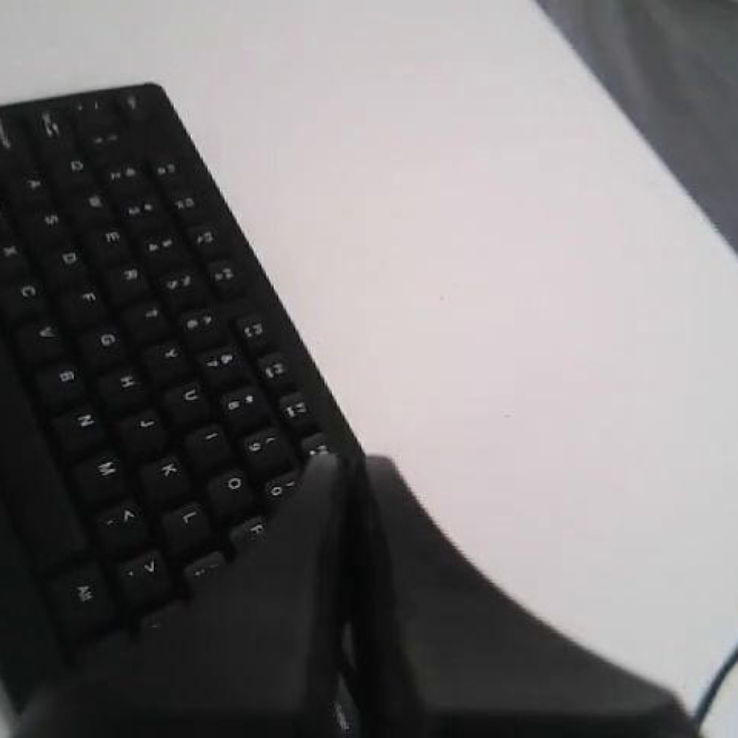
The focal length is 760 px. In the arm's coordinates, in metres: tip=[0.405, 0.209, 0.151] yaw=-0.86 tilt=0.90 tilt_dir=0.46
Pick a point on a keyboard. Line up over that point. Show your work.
Keyboard: at (51, 308)
Spot straight below the gripper: (179, 663)
Gap right in the picture: about -0.065 m
Gap up in the picture: about 0.121 m
Picture right, in the arm's axes = (cos(yaw), sin(yaw)) = (cos(-0.86), sin(-0.86)) = (0.652, -0.758)
Picture up, in the arm's axes = (-sin(yaw), cos(yaw)) = (0.758, 0.652)
Move = gap right * picture right + gap up * picture up = -0.065 * (0.652, -0.758) + 0.121 * (0.758, 0.652) = (0.049, 0.128) m
Target = tip + move = (0.405, 0.209) + (0.049, 0.128) = (0.454, 0.337) m
Distance to move = sqrt(0.049^2 + 0.128^2) = 0.137 m
Lined up already (within 0.02 m)? 0.137 >= 0.02, so no
